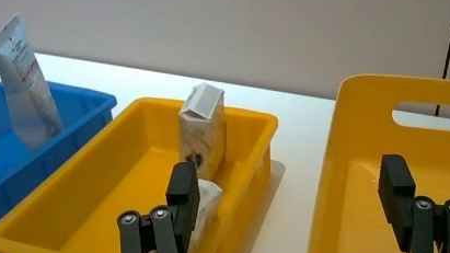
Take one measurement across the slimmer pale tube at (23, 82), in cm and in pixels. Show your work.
Actual size ≈ 4.3 cm
Opposite edges: (5, 90), (43, 75)
Apparent size = √((43 − 5)² + (90 − 75)²) = 41 px
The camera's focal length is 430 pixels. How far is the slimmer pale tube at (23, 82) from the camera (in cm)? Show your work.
Depth = focal length × actual size / apparent size = 430 × 4.3 / 41 = 45.1 cm
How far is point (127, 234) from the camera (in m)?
0.150
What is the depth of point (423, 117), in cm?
60.6
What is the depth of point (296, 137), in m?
0.574
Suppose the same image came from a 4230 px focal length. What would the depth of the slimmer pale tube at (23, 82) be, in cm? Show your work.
Depth = focal length × actual size / apparent size = 4230 × 4.3 / 41 = 443.6 cm
